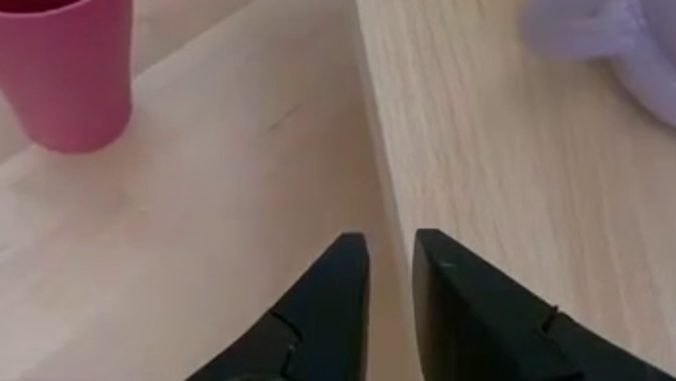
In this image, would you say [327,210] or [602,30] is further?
[327,210]

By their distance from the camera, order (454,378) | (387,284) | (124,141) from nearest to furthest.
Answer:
(454,378), (387,284), (124,141)

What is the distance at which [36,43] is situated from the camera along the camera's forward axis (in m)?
0.234

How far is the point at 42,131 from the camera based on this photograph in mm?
315

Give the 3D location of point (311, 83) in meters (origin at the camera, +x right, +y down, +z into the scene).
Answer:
(-0.017, -0.067, 0.388)

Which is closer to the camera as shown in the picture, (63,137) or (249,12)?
(63,137)

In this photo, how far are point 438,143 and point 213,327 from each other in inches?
6.61

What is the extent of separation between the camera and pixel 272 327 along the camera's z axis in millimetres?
69

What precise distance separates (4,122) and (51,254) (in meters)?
0.082

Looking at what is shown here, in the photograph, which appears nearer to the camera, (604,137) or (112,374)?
(604,137)

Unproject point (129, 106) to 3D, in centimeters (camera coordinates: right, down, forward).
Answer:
(-11.5, -4.7, 34.3)

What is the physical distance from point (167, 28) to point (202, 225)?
0.129 m

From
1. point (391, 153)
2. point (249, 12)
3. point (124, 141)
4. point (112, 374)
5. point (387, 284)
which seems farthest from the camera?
point (249, 12)

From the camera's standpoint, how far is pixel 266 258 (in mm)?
341

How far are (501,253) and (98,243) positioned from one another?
0.214 meters

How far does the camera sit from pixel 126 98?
0.331 m

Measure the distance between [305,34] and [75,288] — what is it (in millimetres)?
205

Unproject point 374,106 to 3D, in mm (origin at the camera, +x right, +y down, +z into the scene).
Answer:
(12, -29, 216)

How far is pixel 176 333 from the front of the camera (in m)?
0.317

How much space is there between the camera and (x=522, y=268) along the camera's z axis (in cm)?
20.3

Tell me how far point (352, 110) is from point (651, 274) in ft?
0.699

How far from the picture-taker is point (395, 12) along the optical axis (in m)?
0.232

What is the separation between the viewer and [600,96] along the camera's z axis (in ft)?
0.779
